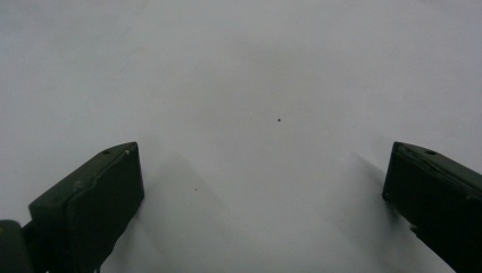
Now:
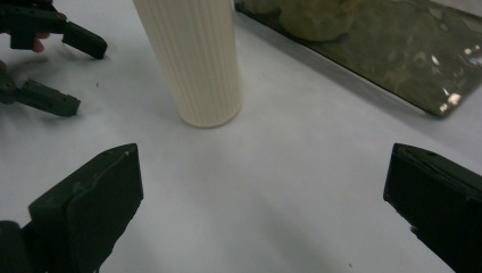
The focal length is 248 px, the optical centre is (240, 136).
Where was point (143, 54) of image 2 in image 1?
out of view
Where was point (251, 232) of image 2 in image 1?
[154, 98]
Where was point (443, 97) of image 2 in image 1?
out of view
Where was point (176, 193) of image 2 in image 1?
[53, 66]
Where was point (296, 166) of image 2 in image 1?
[217, 24]
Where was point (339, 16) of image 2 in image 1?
out of view
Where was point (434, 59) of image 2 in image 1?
out of view
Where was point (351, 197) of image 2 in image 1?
[285, 50]
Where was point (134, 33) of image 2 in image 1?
out of view
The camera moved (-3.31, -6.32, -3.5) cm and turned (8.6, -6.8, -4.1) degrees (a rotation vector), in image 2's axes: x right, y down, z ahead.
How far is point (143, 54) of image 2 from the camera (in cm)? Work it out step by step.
In image 1: out of view, so can't triangulate
Depth by eye ≈ 27.4 cm
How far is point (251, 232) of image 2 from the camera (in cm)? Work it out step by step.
In image 1: (154, 98)
Lens distortion: small
Without the rotation = (154, 98) rotated by (-8.6, 6.8, 4.1) degrees = (188, 131)
Shift in y = 131 - 232 = -101 px
Pixels from centre = 131 - 136 = -5 px
Depth = (focal length * move down - pixels from centre * move ahead) / shift = (248 * (-6.32) - (-5) * (-3.5)) / (-101) = (-1567.36 - 17.5) / (-101) = -1584.86 / (-101) = 15.7 cm
